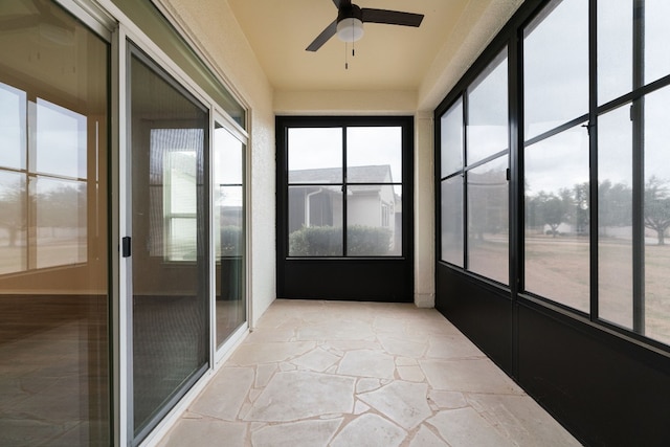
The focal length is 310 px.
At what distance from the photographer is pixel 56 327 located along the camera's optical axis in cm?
122

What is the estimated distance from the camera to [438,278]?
14.2ft

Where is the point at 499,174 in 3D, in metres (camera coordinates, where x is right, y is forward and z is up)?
(1.46, 2.77, 0.44)

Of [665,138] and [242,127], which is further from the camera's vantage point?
[242,127]

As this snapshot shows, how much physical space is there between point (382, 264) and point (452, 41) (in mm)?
2958

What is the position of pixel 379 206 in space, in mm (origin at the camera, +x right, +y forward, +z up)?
(680, 4762, 256)

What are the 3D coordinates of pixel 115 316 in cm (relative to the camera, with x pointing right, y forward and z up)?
(-103, 147, -44)

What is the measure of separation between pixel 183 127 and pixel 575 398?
294cm

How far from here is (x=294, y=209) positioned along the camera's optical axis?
4.80m

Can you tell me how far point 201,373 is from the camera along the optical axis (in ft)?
7.61

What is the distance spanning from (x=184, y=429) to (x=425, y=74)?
14.2ft

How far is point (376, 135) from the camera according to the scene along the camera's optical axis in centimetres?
477

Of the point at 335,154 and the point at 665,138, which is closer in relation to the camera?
the point at 665,138

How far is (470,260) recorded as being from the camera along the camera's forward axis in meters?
3.35

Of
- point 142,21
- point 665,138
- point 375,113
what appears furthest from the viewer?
point 375,113

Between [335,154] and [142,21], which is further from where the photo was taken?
[335,154]

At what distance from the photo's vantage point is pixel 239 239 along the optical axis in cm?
326

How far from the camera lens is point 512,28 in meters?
2.48

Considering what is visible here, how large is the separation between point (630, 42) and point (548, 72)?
636 millimetres

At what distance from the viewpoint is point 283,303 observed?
461 centimetres

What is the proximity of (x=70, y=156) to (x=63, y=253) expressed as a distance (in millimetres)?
394

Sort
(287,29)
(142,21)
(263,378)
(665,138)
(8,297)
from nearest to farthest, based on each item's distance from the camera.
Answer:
1. (8,297)
2. (665,138)
3. (142,21)
4. (263,378)
5. (287,29)

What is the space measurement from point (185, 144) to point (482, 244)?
276 centimetres
